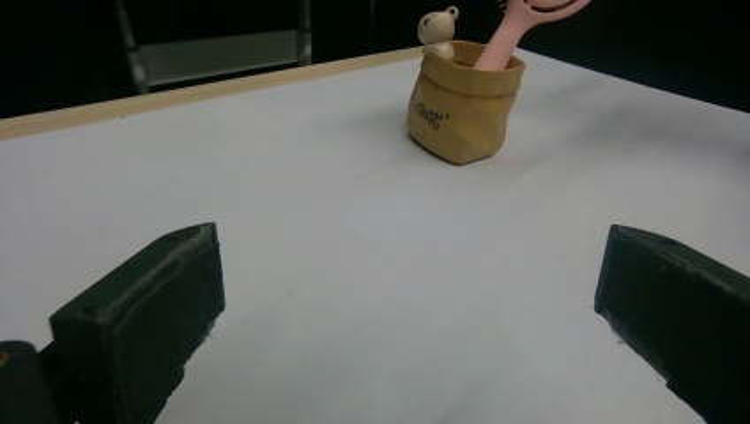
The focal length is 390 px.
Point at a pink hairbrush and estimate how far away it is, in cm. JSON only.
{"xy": [497, 50], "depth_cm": 29.1}
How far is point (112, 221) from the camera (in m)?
0.228
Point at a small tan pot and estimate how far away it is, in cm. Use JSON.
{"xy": [462, 99], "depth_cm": 27.9}
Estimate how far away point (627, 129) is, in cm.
41.1
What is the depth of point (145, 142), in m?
0.301
